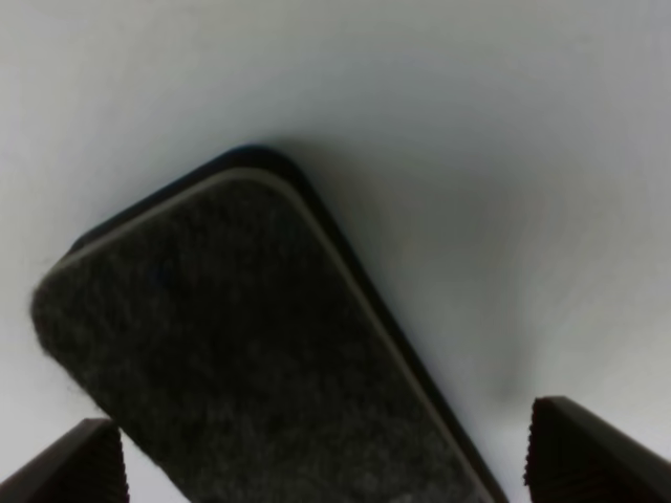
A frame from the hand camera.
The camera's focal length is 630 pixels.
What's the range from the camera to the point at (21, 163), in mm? 116 mm.
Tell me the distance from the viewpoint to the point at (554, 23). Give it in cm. 10 cm.
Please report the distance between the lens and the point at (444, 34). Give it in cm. 10 cm.
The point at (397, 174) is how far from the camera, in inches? 4 in.
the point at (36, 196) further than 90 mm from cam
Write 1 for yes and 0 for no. 1
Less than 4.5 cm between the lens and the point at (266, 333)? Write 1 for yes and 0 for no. 0
